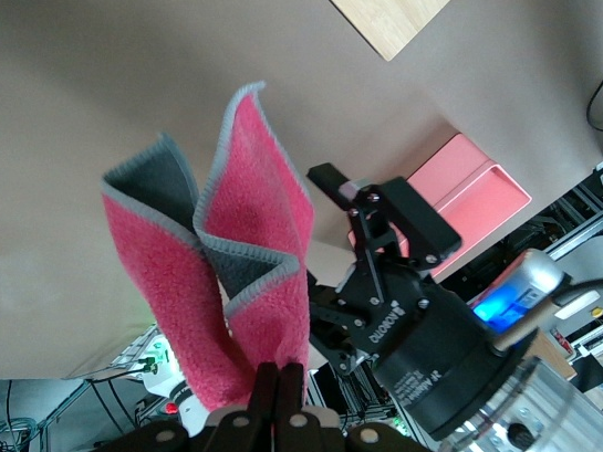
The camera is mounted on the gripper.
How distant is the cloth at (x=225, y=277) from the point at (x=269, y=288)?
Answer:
Roughly 2.2cm.
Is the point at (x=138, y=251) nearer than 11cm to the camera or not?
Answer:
No.
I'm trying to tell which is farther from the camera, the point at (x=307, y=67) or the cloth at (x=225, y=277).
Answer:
The point at (x=307, y=67).
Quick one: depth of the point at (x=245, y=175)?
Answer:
Roughly 17.6cm.
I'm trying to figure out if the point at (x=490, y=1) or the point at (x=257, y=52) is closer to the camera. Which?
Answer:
The point at (x=257, y=52).
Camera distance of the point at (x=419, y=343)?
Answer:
Roughly 27.0cm.
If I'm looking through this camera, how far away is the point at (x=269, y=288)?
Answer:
Roughly 15.3cm.
